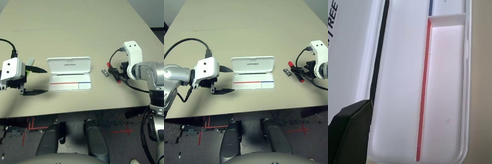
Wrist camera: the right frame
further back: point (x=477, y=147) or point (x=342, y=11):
point (x=342, y=11)
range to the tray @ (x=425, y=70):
0.235m
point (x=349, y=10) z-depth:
0.240m
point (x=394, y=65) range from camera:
0.245m
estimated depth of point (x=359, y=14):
0.249m
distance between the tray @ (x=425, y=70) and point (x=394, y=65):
0.031m
